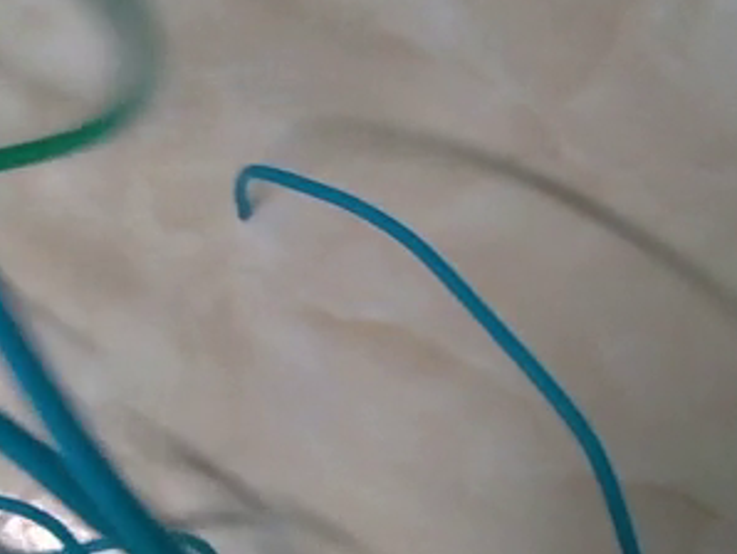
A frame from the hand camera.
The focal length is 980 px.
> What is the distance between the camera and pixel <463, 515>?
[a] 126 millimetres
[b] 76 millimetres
[a] 126 millimetres
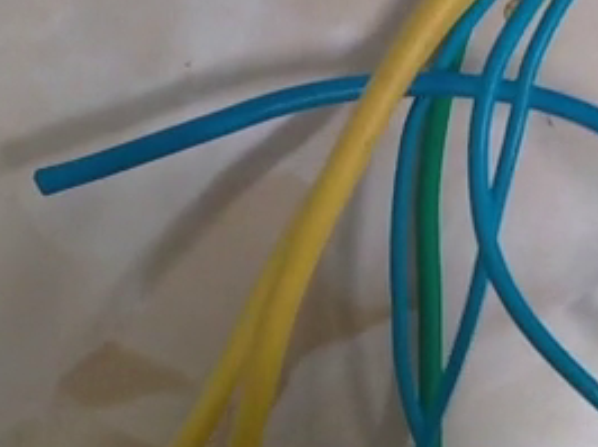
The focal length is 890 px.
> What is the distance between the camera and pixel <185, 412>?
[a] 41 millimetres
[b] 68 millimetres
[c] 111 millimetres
[c] 111 millimetres
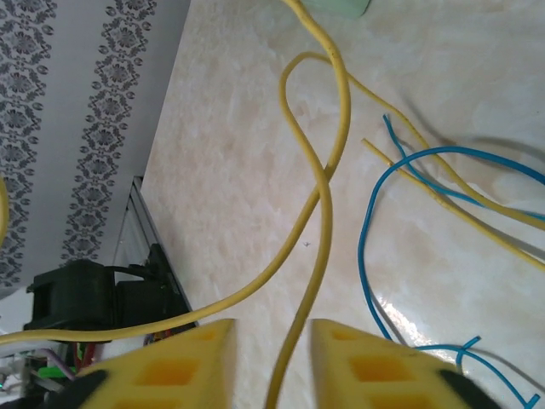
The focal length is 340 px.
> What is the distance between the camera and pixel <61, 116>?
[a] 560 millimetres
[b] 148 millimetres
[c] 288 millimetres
[a] 560 millimetres
